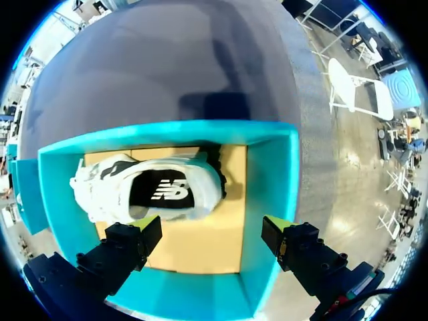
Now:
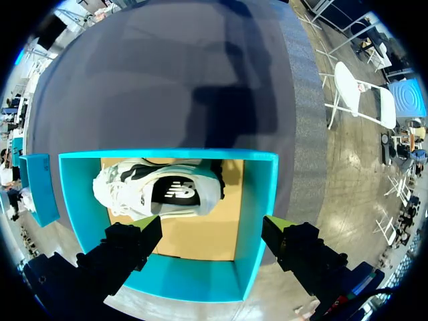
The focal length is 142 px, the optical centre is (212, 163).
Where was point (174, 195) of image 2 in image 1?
[162, 197]
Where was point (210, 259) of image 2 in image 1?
[212, 272]
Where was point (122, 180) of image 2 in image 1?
[101, 178]
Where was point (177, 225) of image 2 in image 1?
[171, 233]
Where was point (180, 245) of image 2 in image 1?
[177, 257]
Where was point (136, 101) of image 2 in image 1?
[123, 94]
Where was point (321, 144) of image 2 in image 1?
[327, 134]
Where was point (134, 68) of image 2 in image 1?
[123, 62]
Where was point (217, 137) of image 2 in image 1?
hidden
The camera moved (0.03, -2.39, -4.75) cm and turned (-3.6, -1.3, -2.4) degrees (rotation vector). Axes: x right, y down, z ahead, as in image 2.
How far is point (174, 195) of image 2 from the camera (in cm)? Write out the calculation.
In image 1: (162, 197)
Lens distortion: small
Without the rotation = (162, 197) rotated by (3.6, 1.3, 2.4) degrees = (165, 185)
Shift in y = 185 − 195 = -10 px
Pixels from centre = 185 − 163 = 22 px
Depth = (focal length × move down − pixels from centre × move ahead) ÷ shift = (142 × (-2.39) − 22 × (-4.75)) ÷ (-10) = (-339.38 − (-104.5)) ÷ (-10) = -234.88 ÷ (-10) = 23.5 cm
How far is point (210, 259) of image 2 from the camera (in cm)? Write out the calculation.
In image 1: (212, 272)
Lens distortion: too large to triangulate
Depth by eye ≈ 31.3 cm
